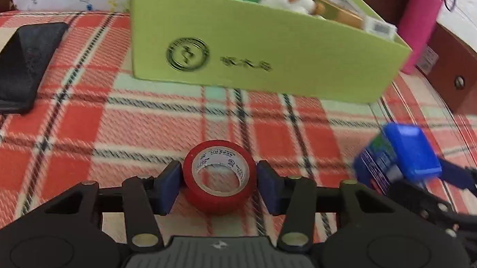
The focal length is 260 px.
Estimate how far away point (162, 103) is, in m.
0.208
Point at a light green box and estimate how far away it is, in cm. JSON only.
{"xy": [195, 38], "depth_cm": 19.4}
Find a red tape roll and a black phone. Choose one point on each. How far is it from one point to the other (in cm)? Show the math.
Red tape roll: at (222, 152), depth ~ 16.0 cm
Black phone: at (9, 86), depth ~ 17.1 cm
Offset in the image plane ~ 19.7 cm
Depth offset = 17.1 - 16.0 = 1.1 cm
Total distance = sqrt(offset in the image plane**2 + depth offset**2) = sqrt(19.7**2 + 1.1**2) = 19.7 cm
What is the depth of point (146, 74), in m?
0.217
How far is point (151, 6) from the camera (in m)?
0.171
